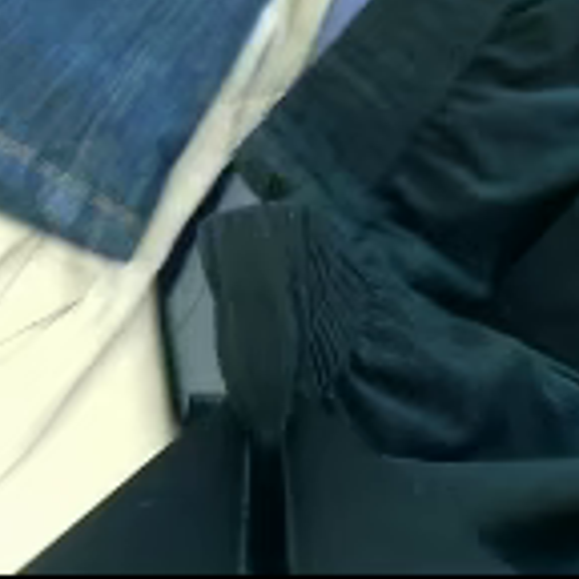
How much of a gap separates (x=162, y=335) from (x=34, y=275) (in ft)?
0.182

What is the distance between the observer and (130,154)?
1.112ft

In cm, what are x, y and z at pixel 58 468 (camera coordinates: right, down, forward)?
(-8.3, 6.4, 34.6)

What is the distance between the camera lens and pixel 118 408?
1.141ft

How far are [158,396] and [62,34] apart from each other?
0.442ft

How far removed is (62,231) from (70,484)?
0.302 feet

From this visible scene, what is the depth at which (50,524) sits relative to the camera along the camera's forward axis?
34.9 centimetres

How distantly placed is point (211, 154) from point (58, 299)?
0.262 feet

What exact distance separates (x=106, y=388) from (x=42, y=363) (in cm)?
2.5

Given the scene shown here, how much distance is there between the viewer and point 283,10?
1.258 ft

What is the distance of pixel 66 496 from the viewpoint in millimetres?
348

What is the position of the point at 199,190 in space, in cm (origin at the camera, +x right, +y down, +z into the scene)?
(-3.4, -3.7, 36.0)

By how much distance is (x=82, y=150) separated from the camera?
331 millimetres

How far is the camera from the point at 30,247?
0.330 metres

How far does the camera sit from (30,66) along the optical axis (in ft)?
1.080

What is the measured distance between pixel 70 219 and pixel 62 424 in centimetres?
7.4

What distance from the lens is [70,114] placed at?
1.088 ft

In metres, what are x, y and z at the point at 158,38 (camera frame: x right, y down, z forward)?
(-0.048, -0.093, 0.351)
